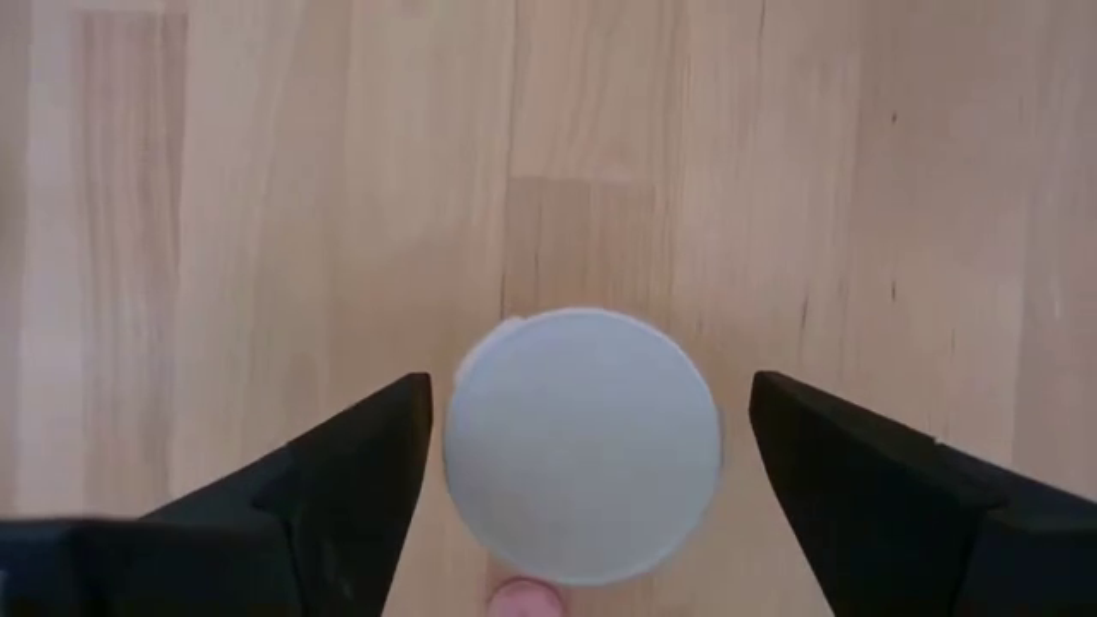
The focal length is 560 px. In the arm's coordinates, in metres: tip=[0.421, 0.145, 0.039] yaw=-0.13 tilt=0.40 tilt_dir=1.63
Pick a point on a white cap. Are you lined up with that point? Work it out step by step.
White cap: at (585, 419)
Spot straight below the gripper: (599, 400)
Error right in the picture ≈ -0.002 m
Error up in the picture ≈ 0.000 m
Picture right, in the arm's axes = (cos(yaw), sin(yaw)) = (cos(-0.13), sin(-0.13)) = (0.992, -0.130)
Picture up, in the arm's axes = (-sin(yaw), cos(yaw)) = (0.130, 0.992)
Move = error right × picture right + error up × picture up = -0.002 × (0.992, -0.130) + 0.000 × (0.130, 0.992) = (-0.002, 0.000) m
Target = tip + move = (0.421, 0.145) + (-0.002, 0.000) = (0.419, 0.145) m
Distance to move = √((-0.002)² + 0.000²) = 0.002 m
Lined up (within 0.02 m)? 0.002 < 0.02, so yes
